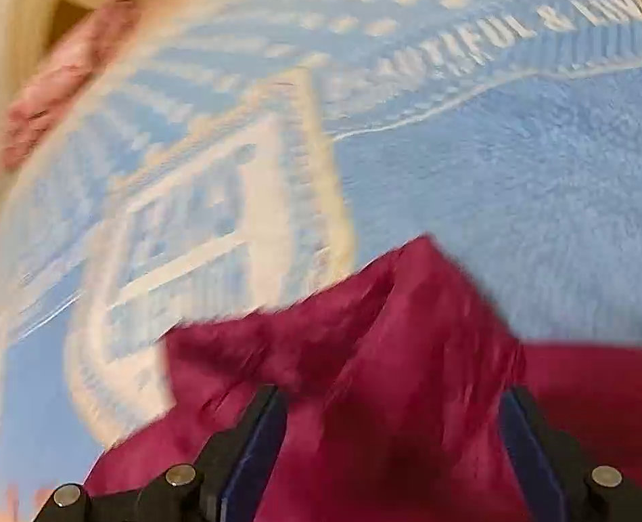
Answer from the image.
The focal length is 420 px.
i need the depth for the spot at (x=127, y=278)
Use cm.
Answer:
36.8 centimetres
If I'm looking through this camera, how far away is the jacket at pixel (x=421, y=495)? Use cm.
Answer:
14.4 centimetres
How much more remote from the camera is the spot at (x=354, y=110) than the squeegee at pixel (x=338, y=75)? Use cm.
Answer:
I don't see the squeegee anywhere in the frame.
